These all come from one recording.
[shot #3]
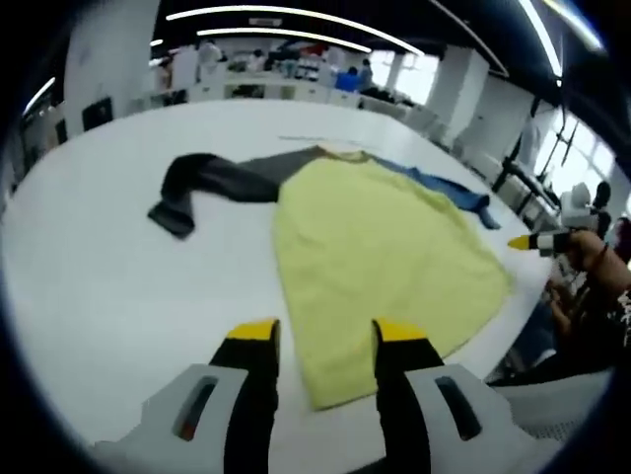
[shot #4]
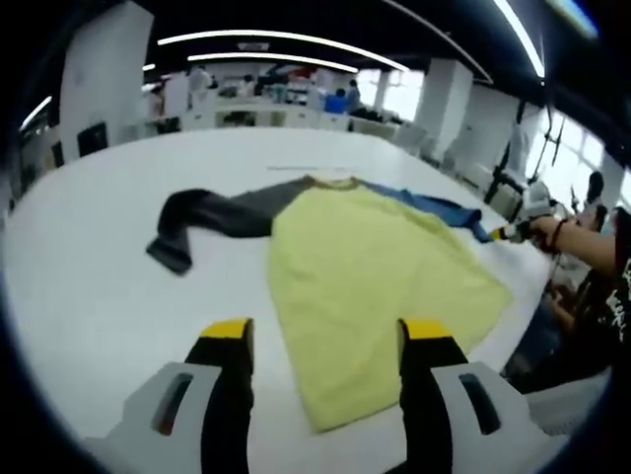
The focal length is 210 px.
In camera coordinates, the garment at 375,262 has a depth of 10.8 inches.
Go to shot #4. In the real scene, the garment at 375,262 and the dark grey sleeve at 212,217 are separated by 9.2 inches, point to point.
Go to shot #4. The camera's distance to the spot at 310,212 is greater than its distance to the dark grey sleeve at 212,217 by 2.9 inches.
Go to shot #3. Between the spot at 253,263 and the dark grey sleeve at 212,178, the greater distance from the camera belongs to the dark grey sleeve at 212,178.
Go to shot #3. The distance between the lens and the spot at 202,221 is 8.9 inches.
